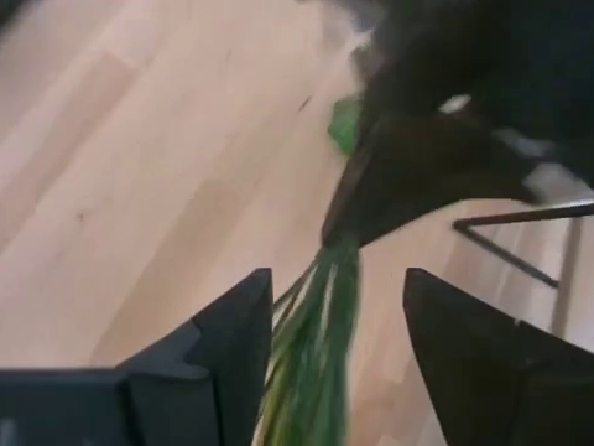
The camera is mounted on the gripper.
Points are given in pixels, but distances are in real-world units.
Between the spot at (290, 123) and the spot at (309, 104), the distance is 32 millimeters.
Checking the spot at (499, 413) against the spot at (290, 123), the farther from the camera turns out to be the spot at (290, 123).
The straight-line distance between the spot at (499, 413) and the spot at (425, 35) is 93 millimeters.
The nearer to the camera, of the spot at (57, 294) and the spot at (309, 104), is the spot at (57, 294).
In this photo, of the spot at (425, 35) and the spot at (385, 297), the more distant one is the spot at (385, 297).
The z-distance from the camera to the spot at (370, 342) is 411 millimeters.
